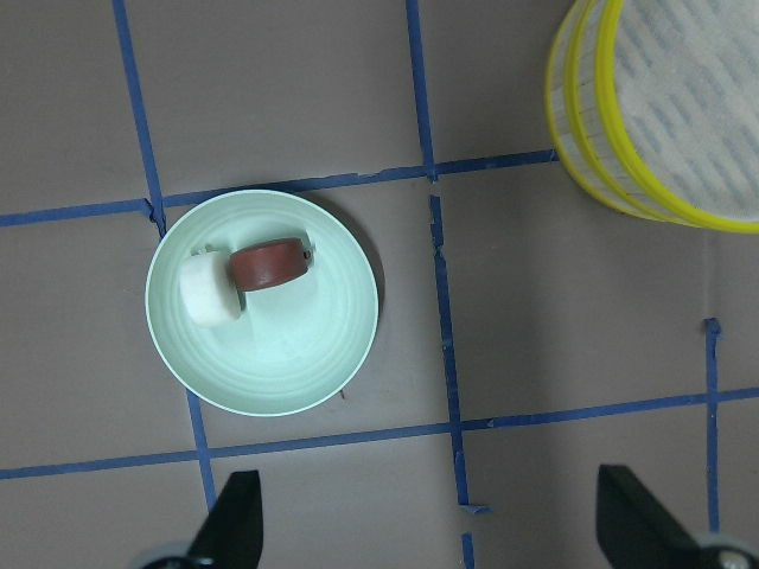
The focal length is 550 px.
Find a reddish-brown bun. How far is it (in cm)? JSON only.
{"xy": [268, 263], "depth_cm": 44.8}
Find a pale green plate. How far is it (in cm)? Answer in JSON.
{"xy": [289, 362], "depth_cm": 50.6}
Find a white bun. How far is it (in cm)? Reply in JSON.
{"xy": [209, 291], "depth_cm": 45.4}
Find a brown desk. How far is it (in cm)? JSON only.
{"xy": [569, 309], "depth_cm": 50.0}
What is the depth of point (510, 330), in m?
0.50
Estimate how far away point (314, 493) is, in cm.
53.2
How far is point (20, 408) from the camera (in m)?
0.52
